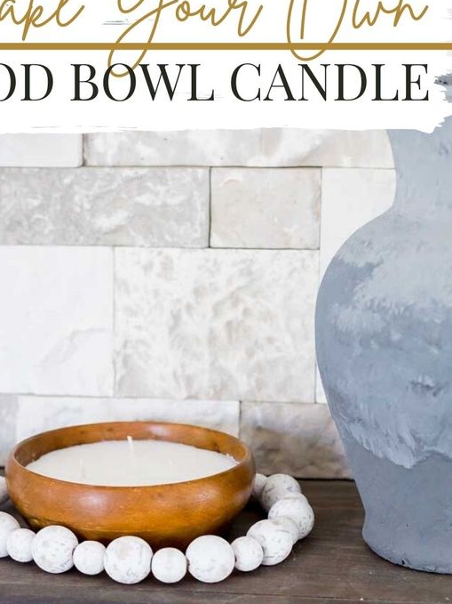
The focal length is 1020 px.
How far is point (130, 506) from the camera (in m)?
0.703
